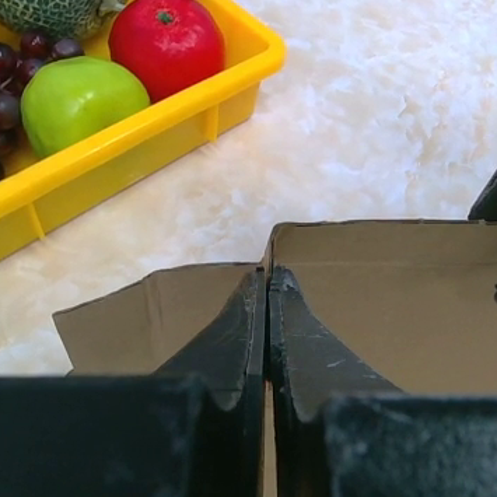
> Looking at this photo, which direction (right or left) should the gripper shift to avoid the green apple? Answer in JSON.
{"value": "right"}
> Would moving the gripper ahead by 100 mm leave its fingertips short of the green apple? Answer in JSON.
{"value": true}
